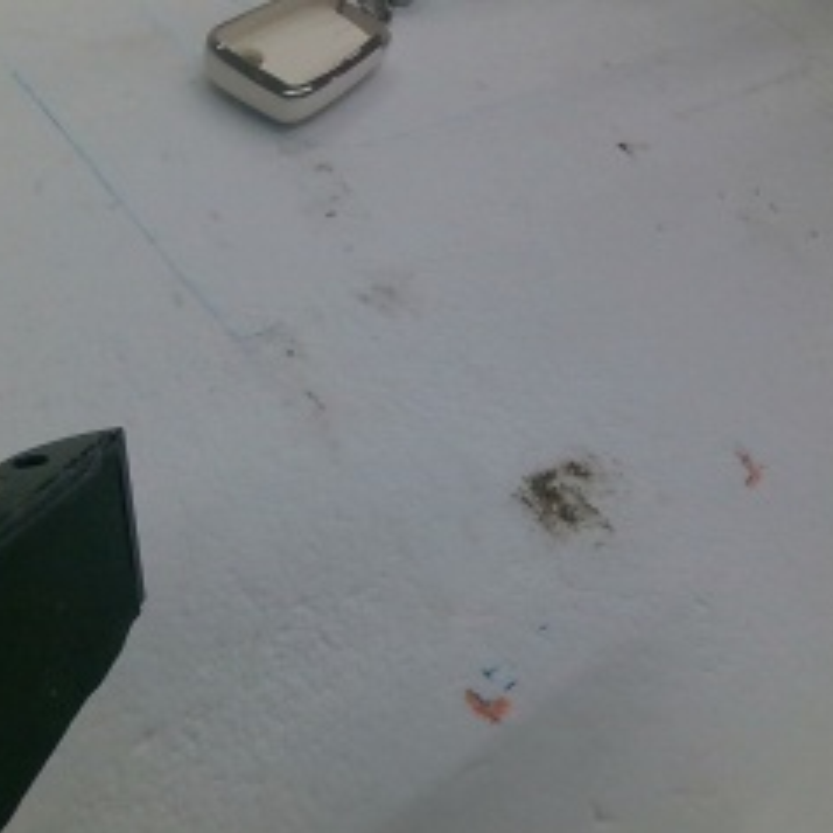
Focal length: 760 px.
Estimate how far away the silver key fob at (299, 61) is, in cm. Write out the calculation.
True span ~ 5.9 cm
Edge pixels: (208, 61), (379, 61)
Span in the image = 379 - 208 = 171 px
Distance = focal length * true span / span in the image = 760 * 5.9 / 171 = 26.2 cm
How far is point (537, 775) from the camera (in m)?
0.15
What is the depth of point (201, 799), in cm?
13.2
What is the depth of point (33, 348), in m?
0.18
